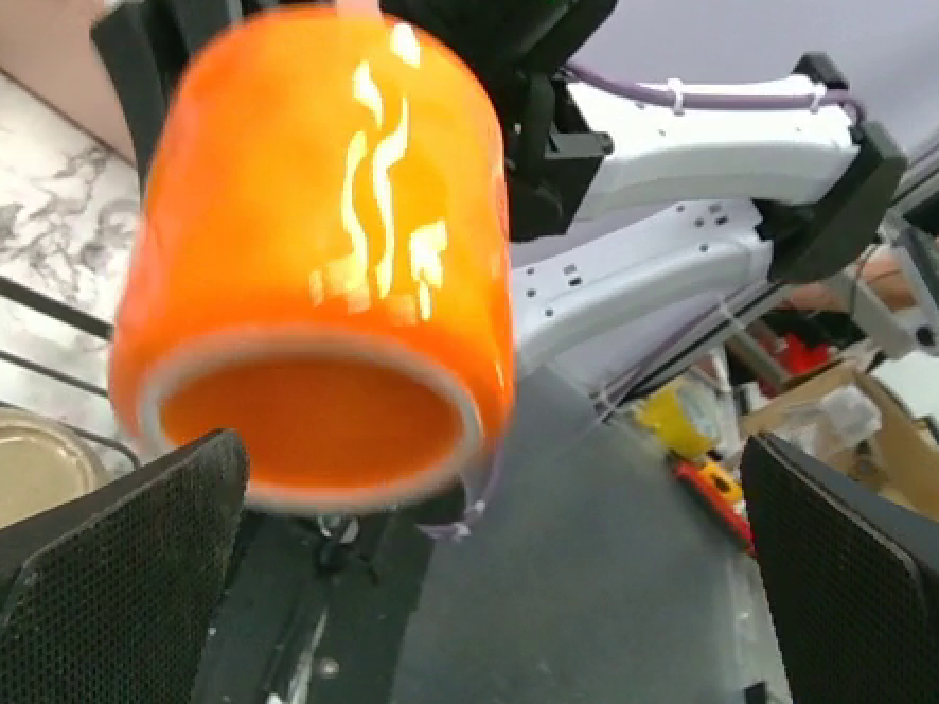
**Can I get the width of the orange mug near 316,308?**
7.7 cm or so.

